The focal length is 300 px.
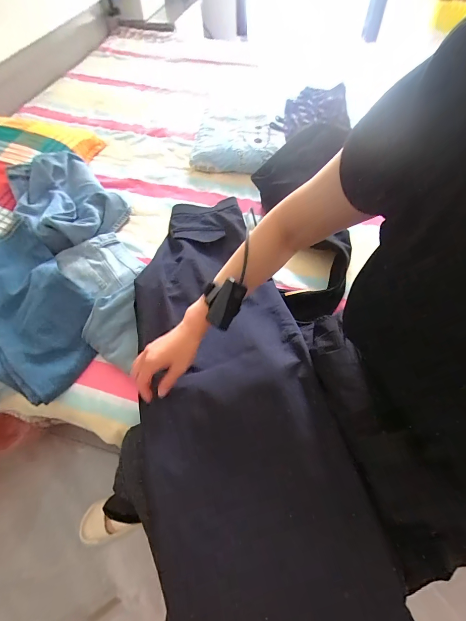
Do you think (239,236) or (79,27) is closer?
(239,236)

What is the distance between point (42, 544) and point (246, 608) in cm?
78.7

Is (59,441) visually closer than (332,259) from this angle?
No

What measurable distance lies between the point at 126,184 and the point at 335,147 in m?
0.641

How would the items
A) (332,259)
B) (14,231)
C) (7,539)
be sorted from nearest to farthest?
(332,259) → (14,231) → (7,539)

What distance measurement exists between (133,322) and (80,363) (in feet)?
0.430

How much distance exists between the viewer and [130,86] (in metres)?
1.364

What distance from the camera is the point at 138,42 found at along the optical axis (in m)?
1.619

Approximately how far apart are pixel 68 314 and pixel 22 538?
0.720m

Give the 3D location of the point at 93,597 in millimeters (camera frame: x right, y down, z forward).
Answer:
(-354, 726, 765)

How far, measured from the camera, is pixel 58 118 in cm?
111.6

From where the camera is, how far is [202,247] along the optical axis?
74.7 centimetres

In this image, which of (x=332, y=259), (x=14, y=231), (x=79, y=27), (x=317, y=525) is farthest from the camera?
(x=79, y=27)

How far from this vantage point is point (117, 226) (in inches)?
33.18

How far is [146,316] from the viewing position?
57.4 cm

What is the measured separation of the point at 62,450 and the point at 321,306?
902 millimetres

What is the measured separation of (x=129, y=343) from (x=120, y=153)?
890 millimetres

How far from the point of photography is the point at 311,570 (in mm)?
373

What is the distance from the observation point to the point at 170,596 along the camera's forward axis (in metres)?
0.389

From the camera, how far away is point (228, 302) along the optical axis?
0.414m

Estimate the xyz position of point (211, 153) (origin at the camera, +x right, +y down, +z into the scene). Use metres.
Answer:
(-0.066, -0.486, 0.934)

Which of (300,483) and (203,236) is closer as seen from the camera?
(300,483)

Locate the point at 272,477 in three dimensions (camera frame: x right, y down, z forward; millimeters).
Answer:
(55, 233, 422)
